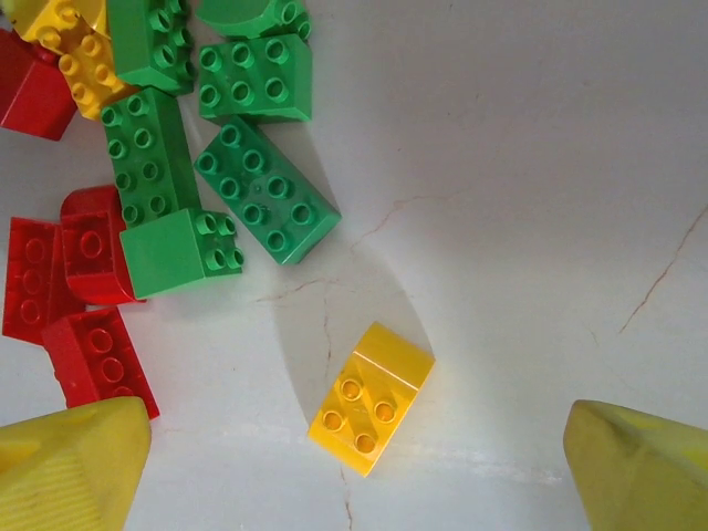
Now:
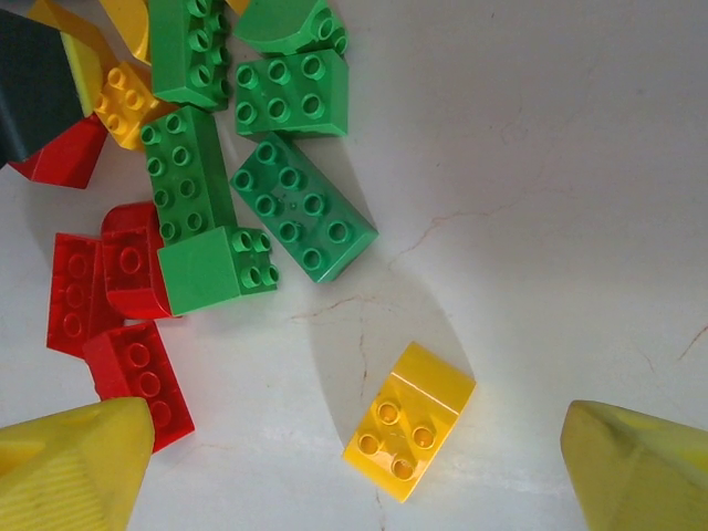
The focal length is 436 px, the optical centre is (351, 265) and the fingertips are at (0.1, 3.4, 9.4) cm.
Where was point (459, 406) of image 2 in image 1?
[419, 382]
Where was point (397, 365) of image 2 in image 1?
[360, 344]
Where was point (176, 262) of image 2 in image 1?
[139, 245]
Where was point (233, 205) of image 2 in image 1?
[197, 187]
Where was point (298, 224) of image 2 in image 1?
[262, 207]
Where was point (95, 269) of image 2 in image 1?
[54, 254]
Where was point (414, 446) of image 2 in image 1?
[376, 420]
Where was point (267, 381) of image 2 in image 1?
[232, 364]
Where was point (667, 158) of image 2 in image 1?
[611, 145]
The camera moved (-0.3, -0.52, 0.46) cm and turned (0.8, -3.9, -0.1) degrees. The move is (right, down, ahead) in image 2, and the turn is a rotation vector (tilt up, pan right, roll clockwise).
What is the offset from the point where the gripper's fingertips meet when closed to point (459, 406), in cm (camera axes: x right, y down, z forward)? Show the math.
Match in image 1: (419, 382)
Lens distortion: small
With the camera's turn undone = (419, 382) rotated by (-0.8, 3.9, 0.1) degrees = (450, 390)
Disparity in y = 390 − 406 = -16 px
Pixels from centre = 390 − 265 = 125 px
Depth = (focal length × move down − pixels from centre × move ahead) / disparity = (436 × (-0.52) − 125 × 0.46) / (-16) = (-226.72 − 57.5) / (-16) = -284.22 / (-16) = 17.8 cm
Right of the camera = (x − centre x) × depth / focal length = (459 − 351) × 17.8 / 436 = 4.4 cm
Down from the camera = (y − centre y) × depth / focal length = (406 − 265) × 17.8 / 436 = 5.8 cm
From the fingertips = (right, down, depth) − fingertips = (4.4, 5.8, 17.8) − (0.1, 3.4, 9.4) = (4.3, 2.4, 8.4) cm
Between the fingers? no
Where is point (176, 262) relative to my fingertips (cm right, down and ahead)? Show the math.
Match in image 1: (139, 245)
Lens distortion: small
With the camera's turn undone = (139, 245) rotated by (-0.8, 3.9, 0.1) degrees = (175, 251)
Disparity in y = 251 − 262 = -11 px
Pixels from centre = 251 − 265 = -14 px
Depth = (focal length × move down − pixels from centre × move ahead) / disparity = (436 × (-0.52) − (-14) × 0.46) / (-11) = (-226.72 − (-6.44)) / (-11) = -220.28 / (-11) = 20.0 cm
Right of the camera = (x − centre x) × depth / focal length = (176 − 351) × 20.0 / 436 = -8.0 cm
Down from the camera = (y − centre y) × depth / focal length = (262 − 265) × 20.0 / 436 = -0.1 cm
From the fingertips = (right, down, depth) − fingertips = (-8.0, -0.1, 20.0) − (0.1, 3.4, 9.4) = (-8.1, -3.5, 10.6) cm
Between the fingers? no
